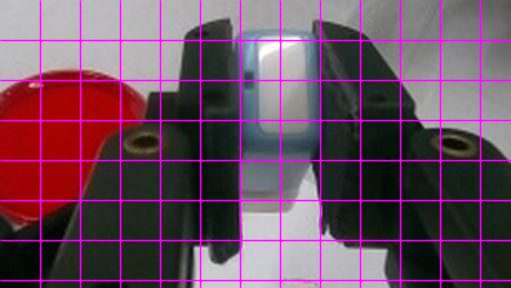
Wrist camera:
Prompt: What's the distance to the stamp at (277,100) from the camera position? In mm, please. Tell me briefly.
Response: 102 millimetres.

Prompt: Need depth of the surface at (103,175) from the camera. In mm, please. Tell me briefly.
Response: It's 71 millimetres away.

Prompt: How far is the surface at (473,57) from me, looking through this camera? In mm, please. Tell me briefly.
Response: I'd say 297 millimetres.

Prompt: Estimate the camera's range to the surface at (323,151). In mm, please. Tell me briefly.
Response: Estimated at 100 millimetres.

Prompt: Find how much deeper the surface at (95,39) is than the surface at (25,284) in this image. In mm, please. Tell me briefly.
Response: The surface at (95,39) is 198 millimetres farther back.

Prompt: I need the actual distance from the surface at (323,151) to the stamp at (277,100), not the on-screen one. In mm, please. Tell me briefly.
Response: ~13 millimetres

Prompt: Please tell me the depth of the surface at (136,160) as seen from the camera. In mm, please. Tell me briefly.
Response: Its depth is about 74 millimetres.

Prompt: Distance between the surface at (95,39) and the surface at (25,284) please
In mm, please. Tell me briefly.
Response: That's roughly 217 millimetres.

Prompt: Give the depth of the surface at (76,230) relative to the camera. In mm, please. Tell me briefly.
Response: Close to 61 millimetres.

